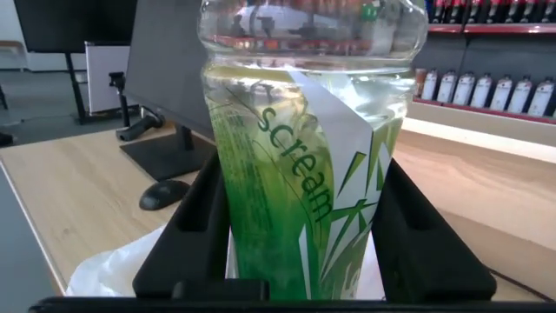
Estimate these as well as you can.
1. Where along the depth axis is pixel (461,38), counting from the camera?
About 161.0 cm
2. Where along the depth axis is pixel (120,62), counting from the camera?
About 107.2 cm
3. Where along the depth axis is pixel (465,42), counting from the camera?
About 160.1 cm
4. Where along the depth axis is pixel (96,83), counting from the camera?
About 105.2 cm
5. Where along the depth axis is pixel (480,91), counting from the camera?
About 148.9 cm
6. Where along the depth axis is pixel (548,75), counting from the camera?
About 140.0 cm
